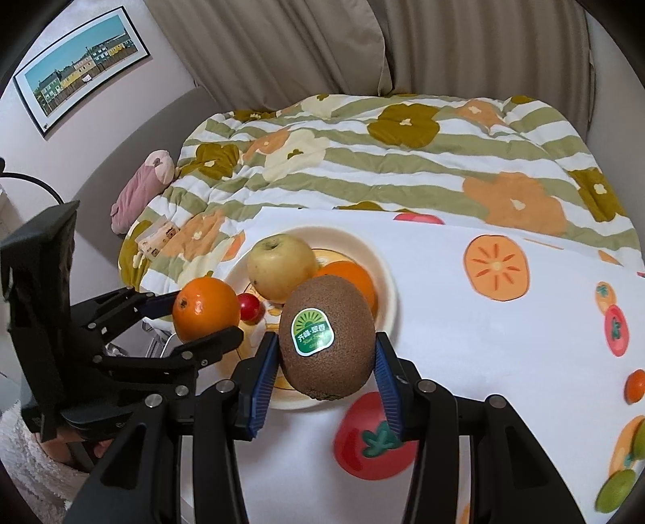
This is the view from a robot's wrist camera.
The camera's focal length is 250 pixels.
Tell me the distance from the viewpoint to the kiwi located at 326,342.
10.1 cm
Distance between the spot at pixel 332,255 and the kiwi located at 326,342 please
18.7 cm
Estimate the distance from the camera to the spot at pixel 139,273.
73.1 cm
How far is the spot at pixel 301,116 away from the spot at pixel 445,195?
87.8 cm
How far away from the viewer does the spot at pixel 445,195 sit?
50.7 cm
